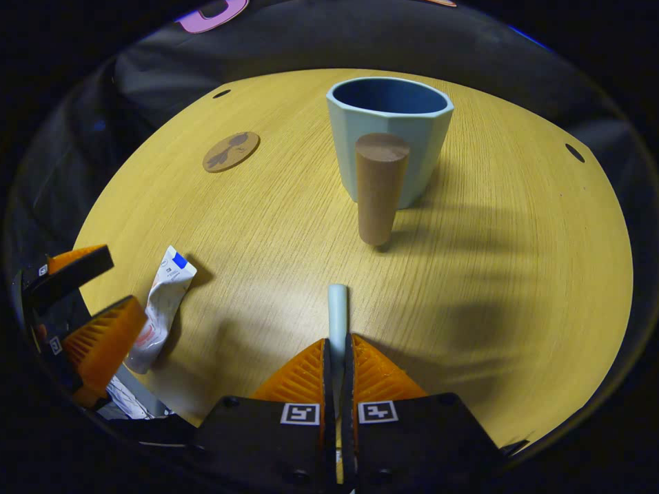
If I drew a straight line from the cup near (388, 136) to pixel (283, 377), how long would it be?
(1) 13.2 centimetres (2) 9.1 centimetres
1
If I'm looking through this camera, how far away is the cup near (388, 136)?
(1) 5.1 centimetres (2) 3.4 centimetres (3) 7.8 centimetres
3
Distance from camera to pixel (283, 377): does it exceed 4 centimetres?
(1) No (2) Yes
2
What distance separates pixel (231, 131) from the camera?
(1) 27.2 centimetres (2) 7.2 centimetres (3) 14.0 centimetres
1
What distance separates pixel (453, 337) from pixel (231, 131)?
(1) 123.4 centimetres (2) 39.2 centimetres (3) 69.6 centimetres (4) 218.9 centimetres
2
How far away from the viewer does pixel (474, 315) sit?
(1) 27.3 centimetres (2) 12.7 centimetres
2
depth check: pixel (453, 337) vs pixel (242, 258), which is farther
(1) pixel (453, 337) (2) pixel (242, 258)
2
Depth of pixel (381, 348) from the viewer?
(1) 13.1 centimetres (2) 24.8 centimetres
1
